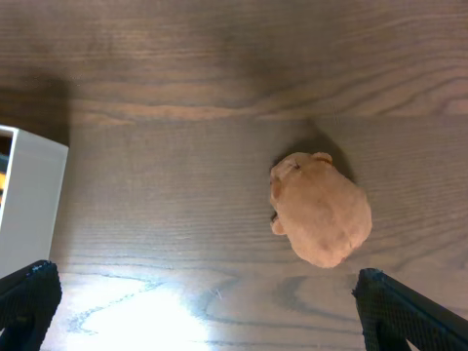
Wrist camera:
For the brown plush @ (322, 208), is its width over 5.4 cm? Yes.
